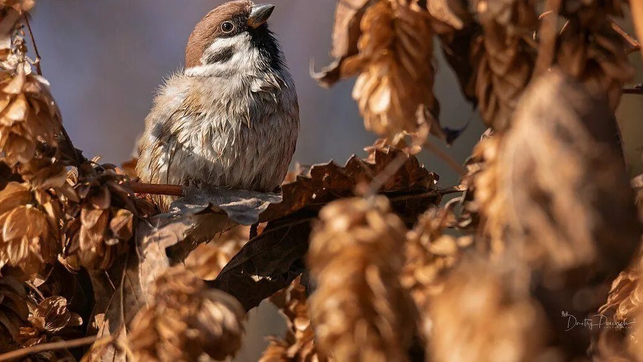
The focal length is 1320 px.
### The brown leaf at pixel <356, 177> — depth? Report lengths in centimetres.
59 centimetres from the camera.

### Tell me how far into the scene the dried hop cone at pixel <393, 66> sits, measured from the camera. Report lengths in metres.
Maybe 0.46 metres.

